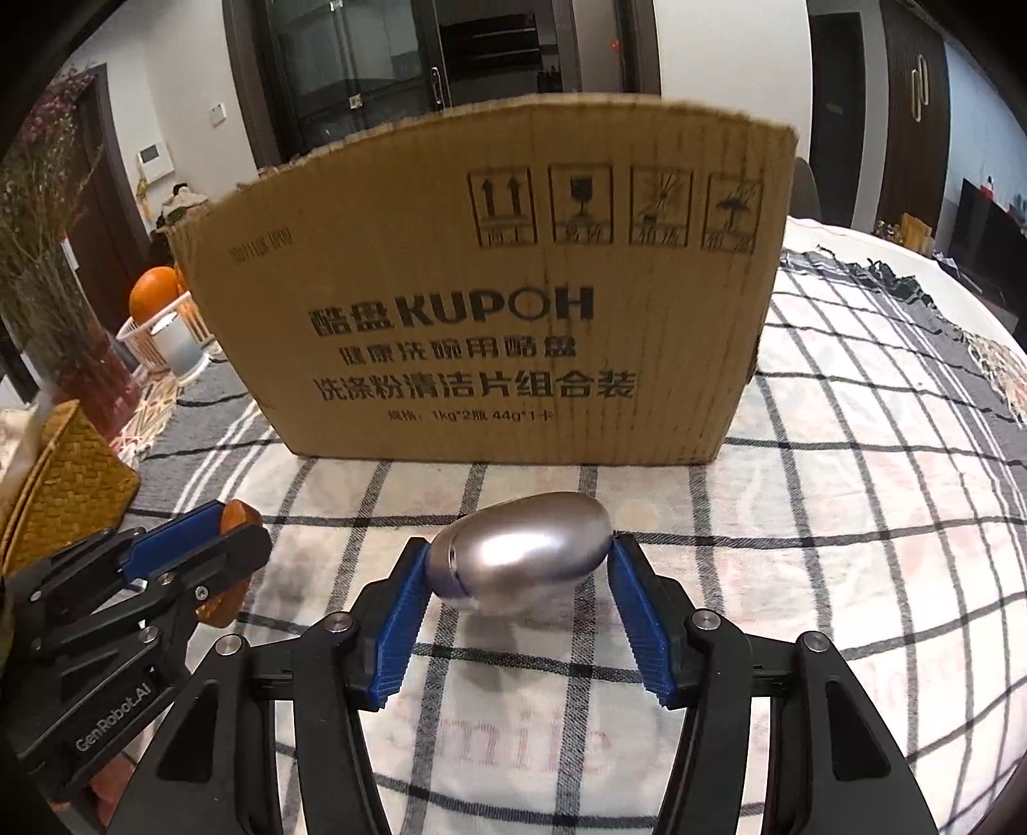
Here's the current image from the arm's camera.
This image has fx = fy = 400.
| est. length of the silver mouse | 0.056m |
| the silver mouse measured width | 0.030m |
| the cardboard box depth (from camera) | 0.110m |
